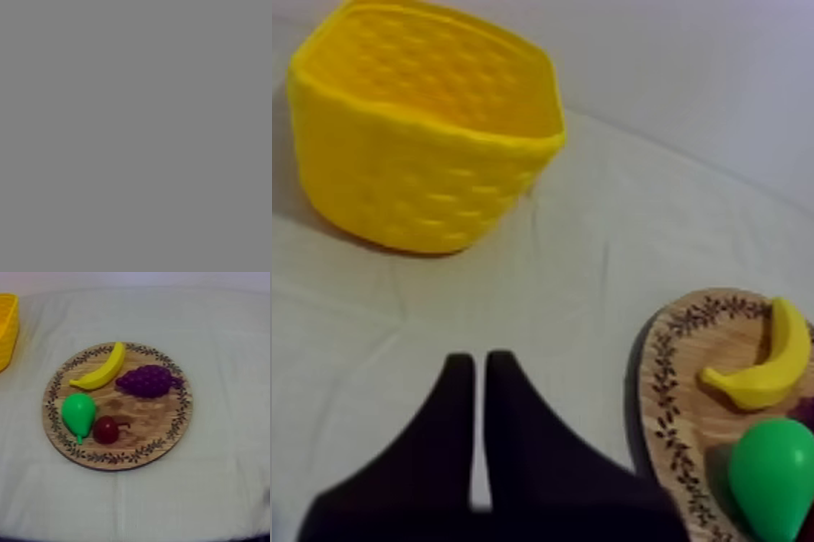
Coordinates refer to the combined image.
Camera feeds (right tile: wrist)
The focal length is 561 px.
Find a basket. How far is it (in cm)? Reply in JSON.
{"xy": [421, 195], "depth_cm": 35.6}
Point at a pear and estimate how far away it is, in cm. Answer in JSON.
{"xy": [776, 470], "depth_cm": 29.7}
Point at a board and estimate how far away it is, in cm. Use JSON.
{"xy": [667, 418], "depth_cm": 35.6}
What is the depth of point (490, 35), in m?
0.484
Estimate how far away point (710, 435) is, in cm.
36.7
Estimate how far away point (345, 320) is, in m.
0.352
